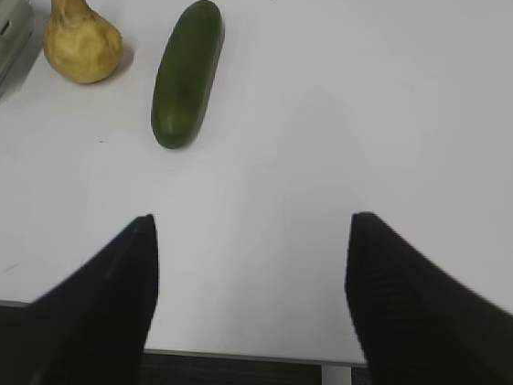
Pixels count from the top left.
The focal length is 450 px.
Q1. Suppose a robot must pull the pear, not push it, so it lines up with the image centre. Which side of the pear should the gripper hold, right or left?
A. right
B. left
A1. A

Q2. Which way should the camera turn, left or right, for the pear to still be visible after whatever is at the centre of the current view has left the frame?
A. right
B. left
A2. B

